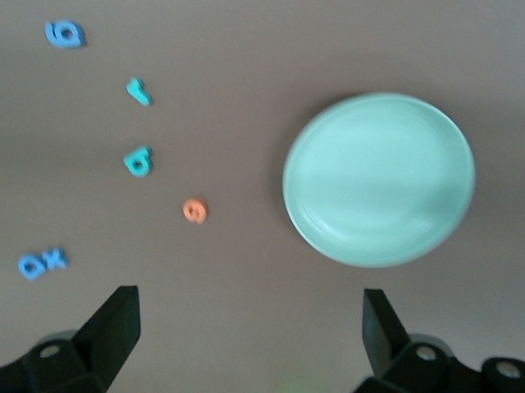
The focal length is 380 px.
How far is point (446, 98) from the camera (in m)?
0.389
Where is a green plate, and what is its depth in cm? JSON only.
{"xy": [379, 171], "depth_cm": 41.8}
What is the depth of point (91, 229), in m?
0.465
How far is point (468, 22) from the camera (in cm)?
36.2
